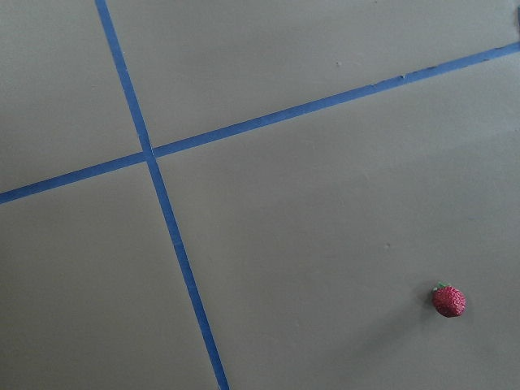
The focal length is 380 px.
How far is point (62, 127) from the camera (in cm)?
36.7
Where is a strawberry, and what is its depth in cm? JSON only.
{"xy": [448, 300], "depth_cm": 37.3}
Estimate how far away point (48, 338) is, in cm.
37.9
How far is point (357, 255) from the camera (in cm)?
39.0
